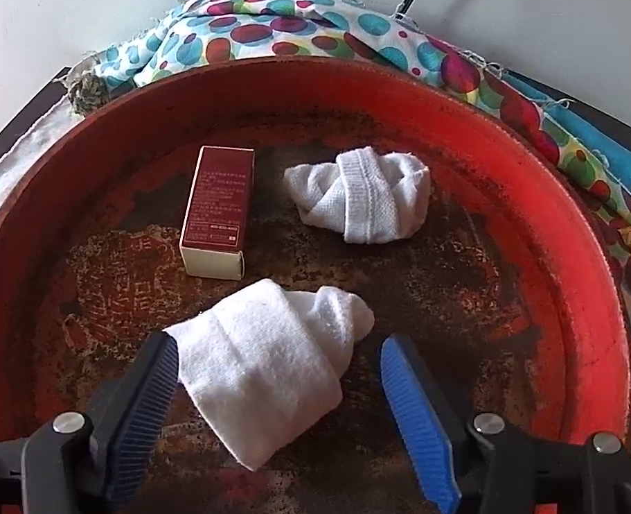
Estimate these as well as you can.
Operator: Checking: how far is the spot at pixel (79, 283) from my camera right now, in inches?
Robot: Depth: 7.7 in.
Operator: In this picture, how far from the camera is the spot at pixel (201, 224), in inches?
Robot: It's 7.5 in away.
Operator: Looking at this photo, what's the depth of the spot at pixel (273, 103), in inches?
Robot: I'd say 10.3 in.
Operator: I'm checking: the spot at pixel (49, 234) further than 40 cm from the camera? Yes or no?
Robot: No
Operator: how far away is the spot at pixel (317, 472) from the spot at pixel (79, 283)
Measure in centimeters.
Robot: They're about 14.9 cm apart.
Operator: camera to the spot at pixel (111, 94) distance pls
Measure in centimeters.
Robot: Roughly 46.1 cm from the viewpoint.
